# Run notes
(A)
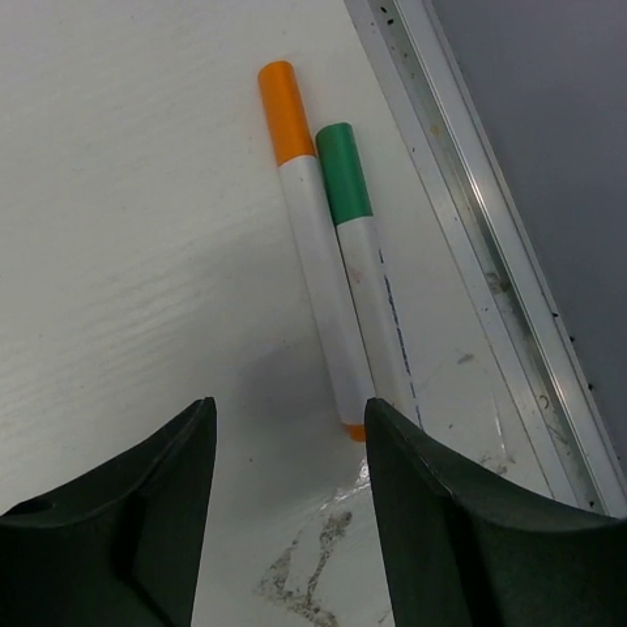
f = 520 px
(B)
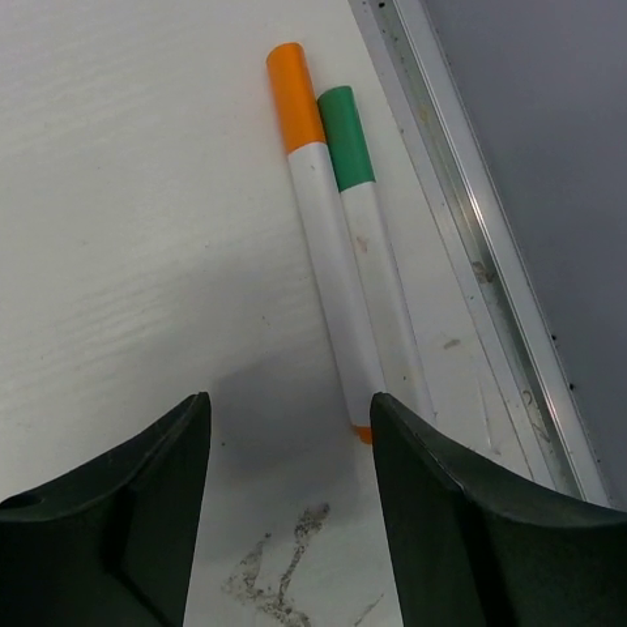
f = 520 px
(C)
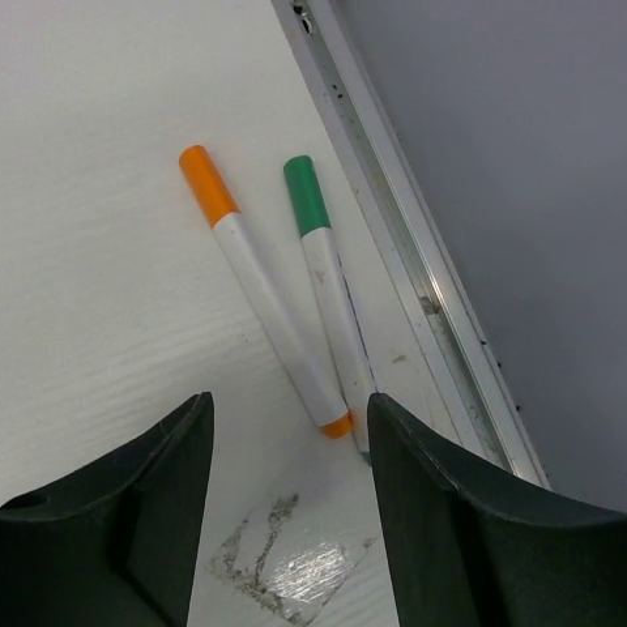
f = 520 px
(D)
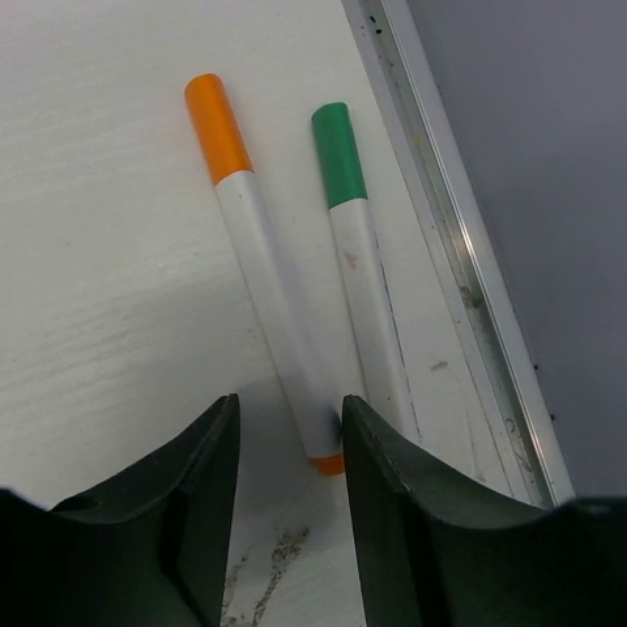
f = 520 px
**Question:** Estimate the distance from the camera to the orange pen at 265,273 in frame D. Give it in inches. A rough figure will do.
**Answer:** 6 inches

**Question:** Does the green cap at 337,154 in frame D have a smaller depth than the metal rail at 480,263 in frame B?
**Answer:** yes

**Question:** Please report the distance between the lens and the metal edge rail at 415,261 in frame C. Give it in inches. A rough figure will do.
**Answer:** 9 inches

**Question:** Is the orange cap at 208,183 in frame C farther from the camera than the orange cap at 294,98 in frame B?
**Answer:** yes

